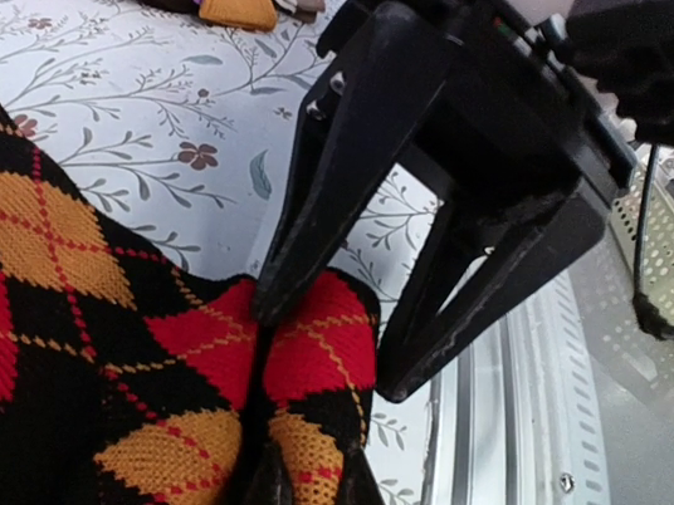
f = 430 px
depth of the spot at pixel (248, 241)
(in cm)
The spot at pixel (248, 241) appears at a camera distance of 15.2 cm.
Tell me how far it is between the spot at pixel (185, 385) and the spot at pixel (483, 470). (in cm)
The straight-line distance between the spot at pixel (185, 385) and the spot at pixel (483, 470) is 11.8 cm.
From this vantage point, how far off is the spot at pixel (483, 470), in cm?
The spot at pixel (483, 470) appears at a camera distance of 14.3 cm.
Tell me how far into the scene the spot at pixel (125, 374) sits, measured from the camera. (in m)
The spot at pixel (125, 374) appears at a camera distance of 0.087 m.
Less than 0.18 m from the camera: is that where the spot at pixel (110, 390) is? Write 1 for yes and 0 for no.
1
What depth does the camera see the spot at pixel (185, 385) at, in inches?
The distance from the camera to the spot at pixel (185, 385) is 3.5 in.
